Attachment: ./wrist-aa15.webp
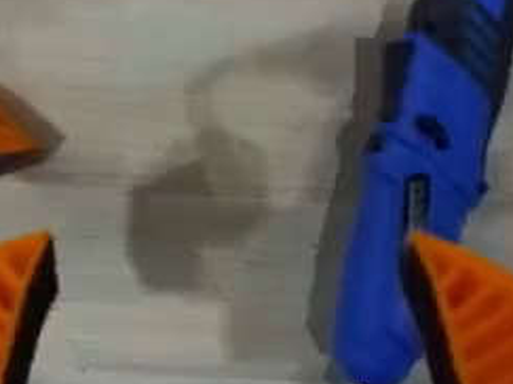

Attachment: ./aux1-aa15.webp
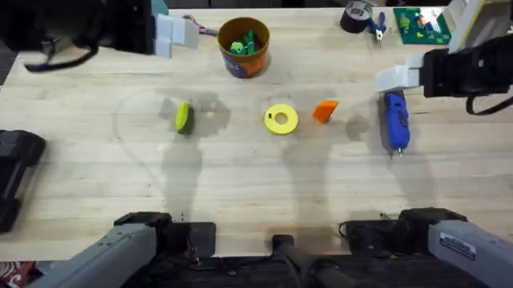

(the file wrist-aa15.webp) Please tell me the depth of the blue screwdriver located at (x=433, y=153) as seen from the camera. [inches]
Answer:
12.8 inches
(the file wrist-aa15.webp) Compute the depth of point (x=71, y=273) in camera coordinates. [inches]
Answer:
14.5 inches
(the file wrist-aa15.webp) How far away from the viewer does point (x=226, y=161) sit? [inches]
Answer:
14.4 inches
